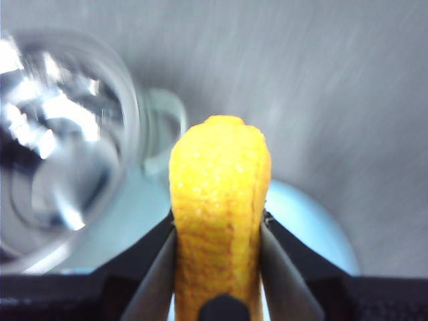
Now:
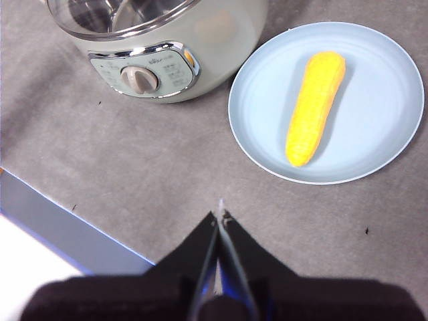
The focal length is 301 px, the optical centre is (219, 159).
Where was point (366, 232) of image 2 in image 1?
out of view
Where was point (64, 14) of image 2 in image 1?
out of view
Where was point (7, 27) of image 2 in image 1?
out of view
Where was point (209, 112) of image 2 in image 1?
hidden
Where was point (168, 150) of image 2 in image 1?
out of view
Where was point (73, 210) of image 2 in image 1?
out of view
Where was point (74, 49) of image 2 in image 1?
out of view
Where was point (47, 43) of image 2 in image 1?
out of view
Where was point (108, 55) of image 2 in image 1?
out of view
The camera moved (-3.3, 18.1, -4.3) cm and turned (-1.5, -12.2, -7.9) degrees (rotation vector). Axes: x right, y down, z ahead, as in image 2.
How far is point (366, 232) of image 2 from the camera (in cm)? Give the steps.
Match in image 1: out of view, so can't triangulate
Depth ≈ 29.0 cm
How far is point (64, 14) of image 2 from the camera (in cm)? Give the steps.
Match in image 1: out of view, so can't triangulate
Depth ≈ 34.6 cm
